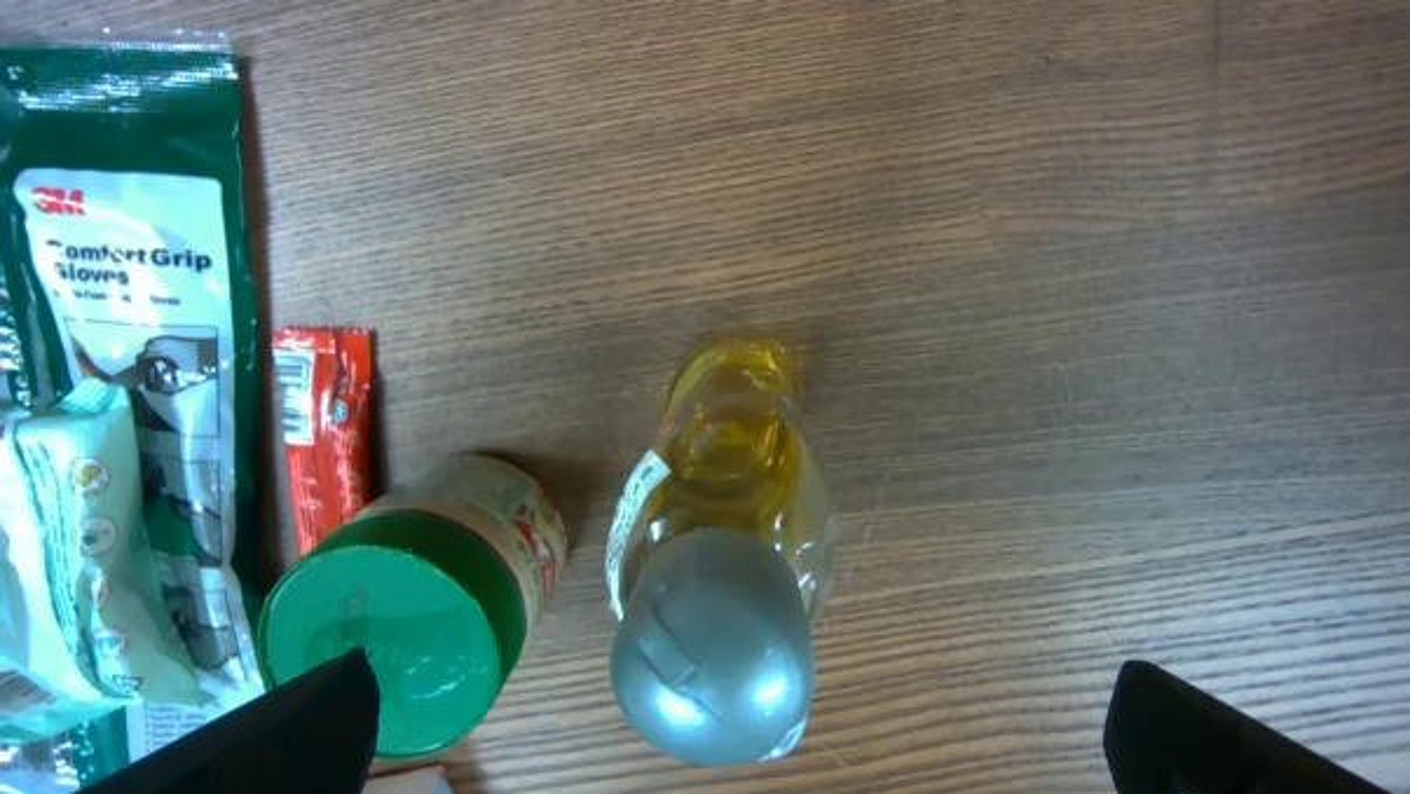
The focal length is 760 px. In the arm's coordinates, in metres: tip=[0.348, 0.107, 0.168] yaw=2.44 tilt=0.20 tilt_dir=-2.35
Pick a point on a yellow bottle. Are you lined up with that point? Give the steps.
Yellow bottle: pixel (729, 507)
Where the gripper would land: (739, 640)
Gap right in the image: about -0.001 m
Gap up in the image: about 0.008 m
Image right, in the arm's axes = (cos(yaw), sin(yaw)) = (cos(2.44), sin(2.44)) = (-0.764, 0.645)
Image up, in the arm's axes = (-sin(yaw), cos(yaw)) = (-0.645, -0.764)
Move = gap right * image right + gap up * image up = -0.001 * (-0.764, 0.645) + 0.008 * (-0.645, -0.764) = (-0.004, -0.007) m
Goal = tip + move = (0.348, 0.107) + (-0.004, -0.007) = (0.344, 0.100) m
Length of the move = sqrt((-0.004)^2 + (-0.007)^2) = 0.008 m
Lined up (within 0.02 m)? 0.008 < 0.02, so yes
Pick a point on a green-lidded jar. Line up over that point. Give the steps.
Green-lidded jar: pixel (401, 633)
Where the gripper would land: (739, 640)
Gap right in the image: about -0.088 m
Gap up in the image: about -0.046 m
Image right, in the arm's axes = (cos(yaw), sin(yaw)) = (cos(2.44), sin(2.44)) = (-0.764, 0.645)
Image up, in the arm's axes = (-sin(yaw), cos(yaw)) = (-0.645, -0.764)
Move = gap right * image right + gap up * image up = -0.088 * (-0.764, 0.645) + (-0.046) * (-0.645, -0.764) = (0.097, -0.022) m
Goal = tip + move = (0.348, 0.107) + (0.097, -0.022) = (0.445, 0.085) m
Length of the move = sqrt(0.097^2 + (-0.022)^2) = 0.099 m
Lined up to begin with (within 0.02 m)? 0.099 >= 0.02, so no
